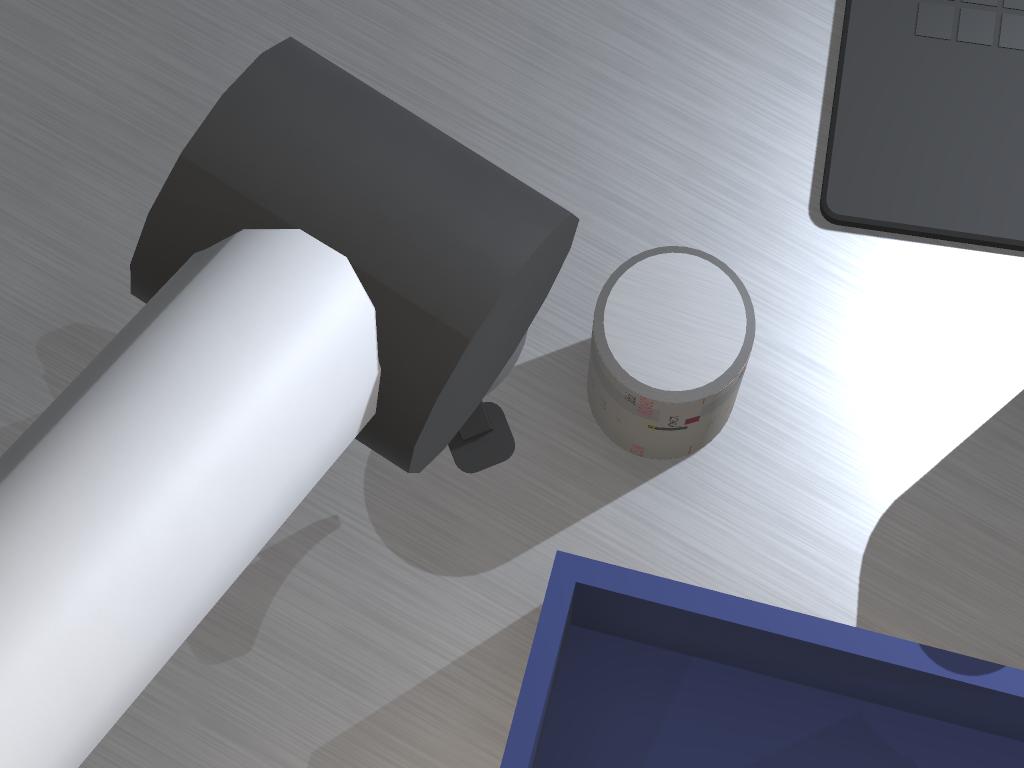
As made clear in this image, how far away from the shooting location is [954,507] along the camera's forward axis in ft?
4.29

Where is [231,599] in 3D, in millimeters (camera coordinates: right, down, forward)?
(-123, 94, 1300)

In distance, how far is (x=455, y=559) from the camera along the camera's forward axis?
130.4cm

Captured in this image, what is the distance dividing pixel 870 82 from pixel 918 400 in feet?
0.48

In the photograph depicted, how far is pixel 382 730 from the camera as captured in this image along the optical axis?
1.29 meters

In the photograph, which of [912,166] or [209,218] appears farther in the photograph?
[912,166]

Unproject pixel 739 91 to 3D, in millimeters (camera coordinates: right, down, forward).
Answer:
(104, -133, 1352)

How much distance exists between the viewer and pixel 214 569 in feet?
2.89

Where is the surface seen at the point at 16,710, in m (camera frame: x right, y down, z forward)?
(-0.137, 0.090, 0.819)

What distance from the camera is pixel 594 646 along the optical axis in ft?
4.24

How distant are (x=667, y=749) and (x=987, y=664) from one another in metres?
0.17

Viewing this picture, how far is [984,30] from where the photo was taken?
4.413ft

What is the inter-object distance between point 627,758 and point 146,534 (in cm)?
46.3

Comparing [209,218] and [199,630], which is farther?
[199,630]

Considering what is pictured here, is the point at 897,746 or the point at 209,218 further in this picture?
the point at 897,746

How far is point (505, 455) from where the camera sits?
1.19m

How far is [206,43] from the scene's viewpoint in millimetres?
1358

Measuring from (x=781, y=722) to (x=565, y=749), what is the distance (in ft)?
0.31

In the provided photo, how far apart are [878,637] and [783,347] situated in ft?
0.63

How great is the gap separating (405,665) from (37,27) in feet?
1.12

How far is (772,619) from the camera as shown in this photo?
3.860 feet
